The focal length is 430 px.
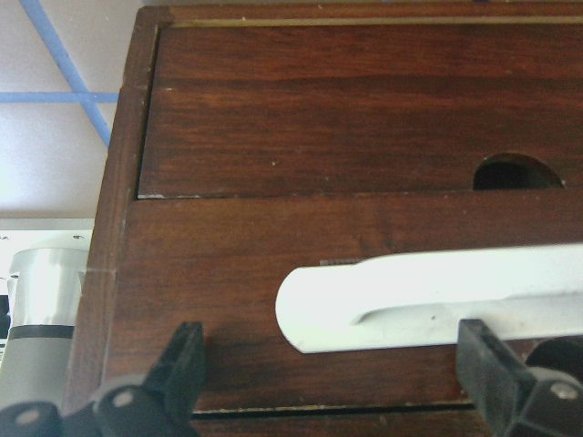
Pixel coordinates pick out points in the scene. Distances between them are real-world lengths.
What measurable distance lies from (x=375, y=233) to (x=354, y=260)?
0.015 meters

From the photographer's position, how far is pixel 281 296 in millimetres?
153

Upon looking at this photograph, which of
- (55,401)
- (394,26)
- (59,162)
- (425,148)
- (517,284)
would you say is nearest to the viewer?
(517,284)

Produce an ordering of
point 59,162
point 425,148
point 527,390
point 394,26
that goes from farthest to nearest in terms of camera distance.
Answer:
point 59,162, point 394,26, point 425,148, point 527,390

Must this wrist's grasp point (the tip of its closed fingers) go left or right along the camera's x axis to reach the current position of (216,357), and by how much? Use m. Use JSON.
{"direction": "left", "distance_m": 0.040}

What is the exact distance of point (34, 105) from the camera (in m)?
0.289

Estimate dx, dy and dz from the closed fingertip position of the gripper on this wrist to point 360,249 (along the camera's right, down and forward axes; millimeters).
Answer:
(13, -26, 6)

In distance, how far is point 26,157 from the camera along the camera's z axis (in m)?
0.342

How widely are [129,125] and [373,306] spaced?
0.130 meters

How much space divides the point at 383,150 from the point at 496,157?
0.050m

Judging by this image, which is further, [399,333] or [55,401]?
[55,401]

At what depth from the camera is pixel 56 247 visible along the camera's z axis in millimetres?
472

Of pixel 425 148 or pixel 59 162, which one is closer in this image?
pixel 425 148

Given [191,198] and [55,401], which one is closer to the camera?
[191,198]

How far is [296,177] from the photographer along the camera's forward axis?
0.180m

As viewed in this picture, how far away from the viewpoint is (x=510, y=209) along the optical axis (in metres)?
0.174

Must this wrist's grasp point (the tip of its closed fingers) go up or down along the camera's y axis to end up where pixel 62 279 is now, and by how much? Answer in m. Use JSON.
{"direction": "down", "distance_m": 0.033}

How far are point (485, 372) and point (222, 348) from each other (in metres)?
0.084

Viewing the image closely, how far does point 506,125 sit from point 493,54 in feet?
0.142

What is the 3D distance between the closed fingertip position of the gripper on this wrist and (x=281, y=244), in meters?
0.034

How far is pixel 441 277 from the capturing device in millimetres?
139

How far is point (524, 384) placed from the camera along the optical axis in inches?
4.07

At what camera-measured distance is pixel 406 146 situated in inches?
7.39

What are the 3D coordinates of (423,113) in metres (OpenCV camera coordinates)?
(0.057, -0.048, 0.195)

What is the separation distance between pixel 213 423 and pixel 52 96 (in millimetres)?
245

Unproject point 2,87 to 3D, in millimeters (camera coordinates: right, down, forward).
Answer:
(-191, -84, 272)

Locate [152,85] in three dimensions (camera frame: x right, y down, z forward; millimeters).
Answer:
(-69, -63, 201)
